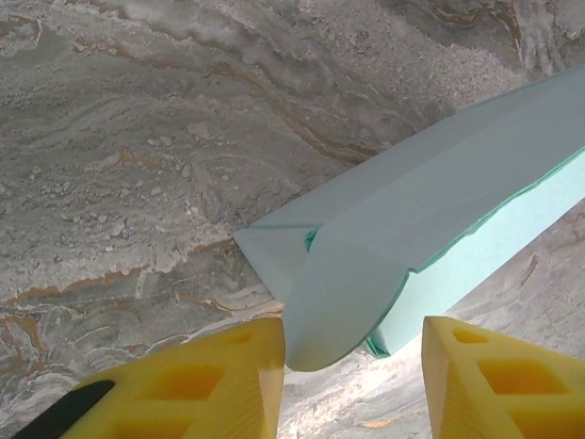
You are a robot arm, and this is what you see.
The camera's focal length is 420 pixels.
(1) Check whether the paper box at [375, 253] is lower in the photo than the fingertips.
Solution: no
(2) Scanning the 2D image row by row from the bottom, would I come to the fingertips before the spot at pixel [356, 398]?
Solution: no
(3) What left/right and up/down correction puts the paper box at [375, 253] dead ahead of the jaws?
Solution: right: 0 cm; up: 2 cm
